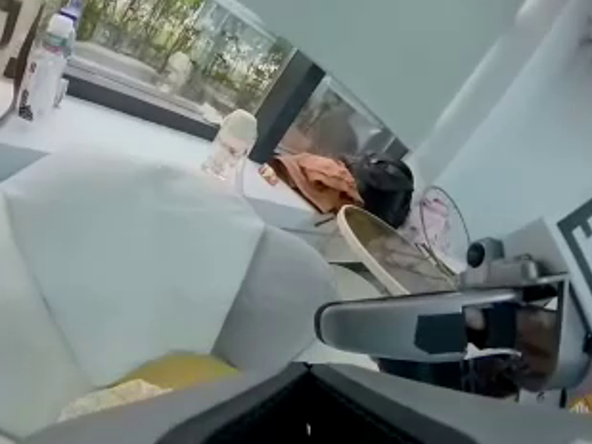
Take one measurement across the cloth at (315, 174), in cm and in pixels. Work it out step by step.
Physical size: about 30.1 cm
Edge pixels: (293, 154), (348, 204)
Size in the image = sqrt((348 - 293)^2 + (204 - 154)^2) = 74 px
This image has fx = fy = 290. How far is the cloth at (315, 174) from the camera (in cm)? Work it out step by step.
Depth = focal length * physical size / size in the image = 290 * 30.1 / 74 = 118.0 cm
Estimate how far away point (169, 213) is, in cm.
49.3
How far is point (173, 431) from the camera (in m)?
0.06
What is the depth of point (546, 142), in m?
1.96
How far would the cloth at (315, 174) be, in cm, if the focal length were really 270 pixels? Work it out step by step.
Depth = focal length * physical size / size in the image = 270 * 30.1 / 74 = 109.8 cm
